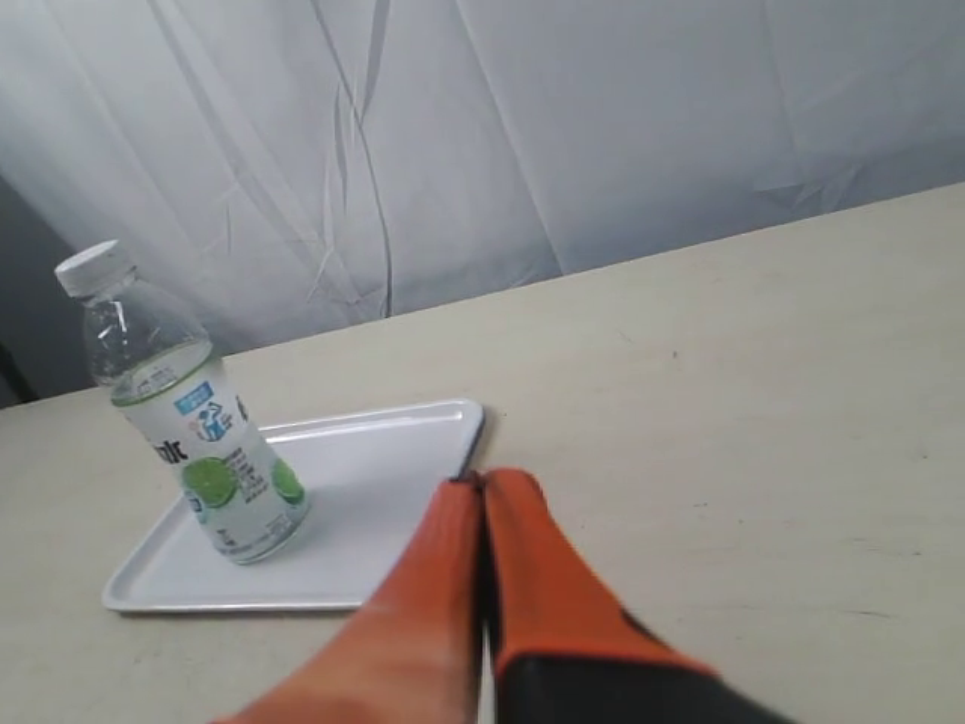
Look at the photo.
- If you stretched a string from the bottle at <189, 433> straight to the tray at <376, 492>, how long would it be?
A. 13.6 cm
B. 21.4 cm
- A
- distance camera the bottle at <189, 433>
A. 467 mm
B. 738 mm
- A
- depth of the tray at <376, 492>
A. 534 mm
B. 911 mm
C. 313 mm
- A
